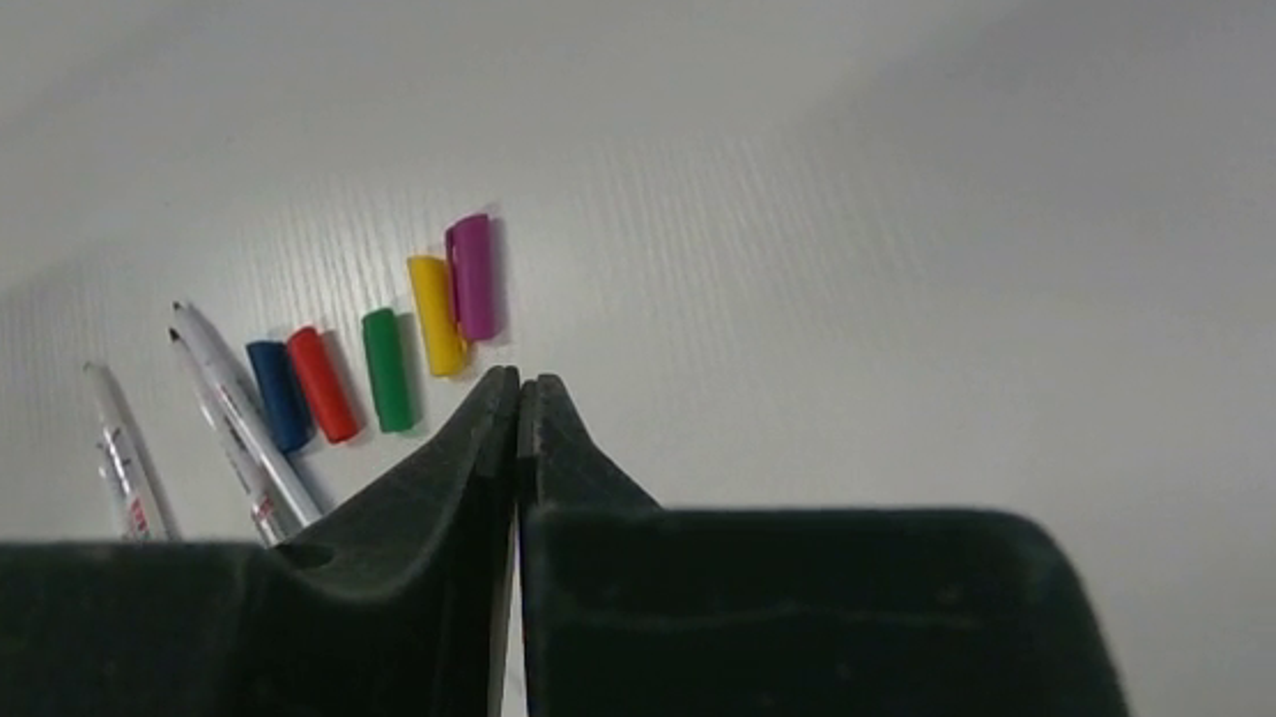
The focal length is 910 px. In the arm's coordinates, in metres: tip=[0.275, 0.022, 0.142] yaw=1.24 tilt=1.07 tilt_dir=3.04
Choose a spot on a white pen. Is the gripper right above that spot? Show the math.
White pen: at (123, 465)
Where the gripper would land: (719, 392)
Offset right in the image ≈ -0.229 m
Offset up in the image ≈ -0.028 m
Image right, in the arm's axes = (cos(yaw), sin(yaw)) = (cos(1.24), sin(1.24)) = (0.325, 0.946)
Image up, in the arm's axes = (-sin(yaw), cos(yaw)) = (-0.946, 0.325)
Move = offset right × image right + offset up × image up = -0.229 × (0.325, 0.946) + (-0.028) × (-0.946, 0.325) = (-0.048, -0.226) m
Target = tip + move = (0.275, 0.022) + (-0.048, -0.226) = (0.227, -0.204) m
Distance to move = √((-0.048)² + (-0.226)²) = 0.231 m
Lined up (within 0.02 m)? 0.231 ≥ 0.02, so no
